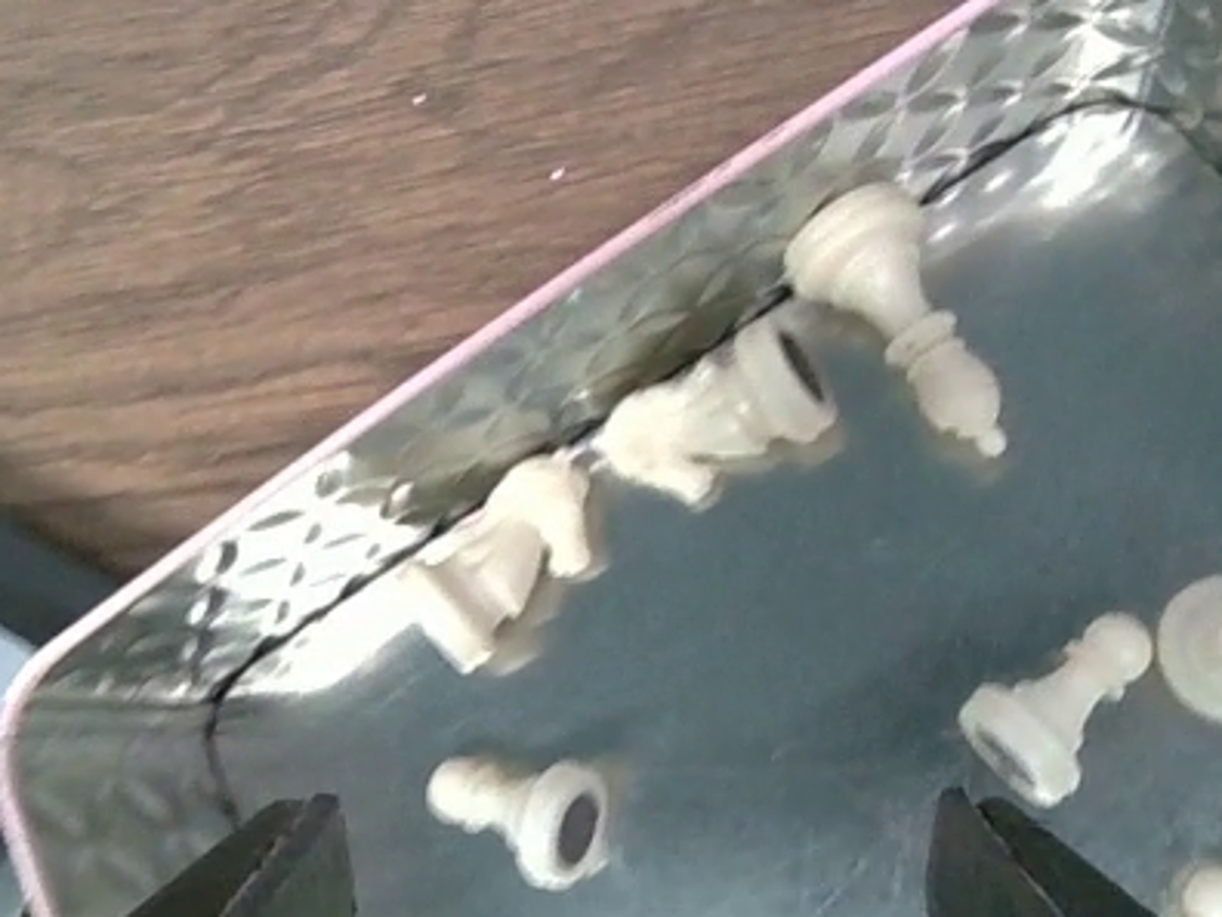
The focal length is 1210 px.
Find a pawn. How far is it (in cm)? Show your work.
Position in the image: (853, 254)
Opposite edges: (818, 211), (998, 384)
Apparent size = sqrt((998 - 818)**2 + (384 - 211)**2) = 250 px
Real size ~ 3.2 cm
Distance = focal length * real size / apparent size = 1210 * 3.2 / 250 = 15.5 cm
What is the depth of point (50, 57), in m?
0.23
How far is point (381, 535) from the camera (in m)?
0.17
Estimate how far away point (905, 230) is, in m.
0.16
